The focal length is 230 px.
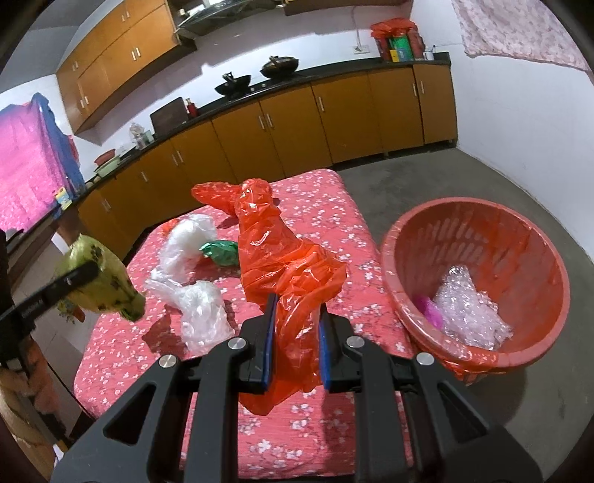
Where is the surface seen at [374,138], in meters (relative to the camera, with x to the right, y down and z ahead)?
(0.593, -0.789, 1.545)

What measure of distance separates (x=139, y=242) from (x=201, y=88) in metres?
1.602

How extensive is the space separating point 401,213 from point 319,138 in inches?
33.16

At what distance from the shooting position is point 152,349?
0.248 meters

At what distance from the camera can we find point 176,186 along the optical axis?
5.649 ft

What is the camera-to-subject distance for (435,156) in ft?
4.921

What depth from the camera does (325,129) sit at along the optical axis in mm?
1509

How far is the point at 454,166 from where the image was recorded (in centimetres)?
132.3

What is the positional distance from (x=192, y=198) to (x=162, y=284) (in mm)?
1743

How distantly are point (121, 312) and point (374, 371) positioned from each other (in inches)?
10.28

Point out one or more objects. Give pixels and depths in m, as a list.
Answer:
- red plastic basket (482, 222): 0.291 m
- crumpled orange-red plastic bag (286, 282): 0.116 m

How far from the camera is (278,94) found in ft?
4.409

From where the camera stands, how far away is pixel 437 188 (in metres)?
1.190

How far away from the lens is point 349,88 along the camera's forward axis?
4.311ft

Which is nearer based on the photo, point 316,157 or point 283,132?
point 283,132

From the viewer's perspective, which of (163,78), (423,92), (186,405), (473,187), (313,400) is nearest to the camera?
(186,405)

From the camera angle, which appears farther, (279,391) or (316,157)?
(316,157)

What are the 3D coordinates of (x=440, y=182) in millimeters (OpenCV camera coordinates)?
(920, -377, 1228)
